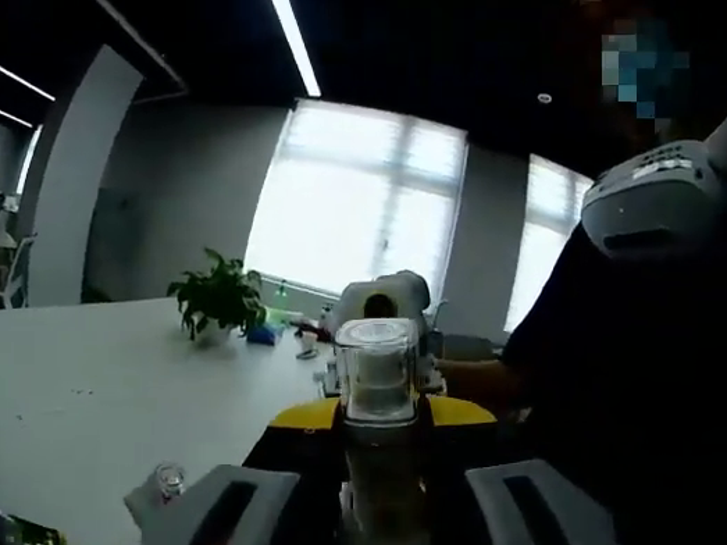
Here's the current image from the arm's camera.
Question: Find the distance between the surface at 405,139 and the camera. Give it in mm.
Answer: 2573 mm

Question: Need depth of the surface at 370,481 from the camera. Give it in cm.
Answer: 9.8 cm

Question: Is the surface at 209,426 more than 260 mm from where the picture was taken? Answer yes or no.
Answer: Yes

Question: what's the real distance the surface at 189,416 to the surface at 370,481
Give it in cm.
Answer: 64.6 cm

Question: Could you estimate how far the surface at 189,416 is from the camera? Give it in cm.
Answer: 53.5 cm

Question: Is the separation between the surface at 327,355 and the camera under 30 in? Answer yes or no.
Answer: No

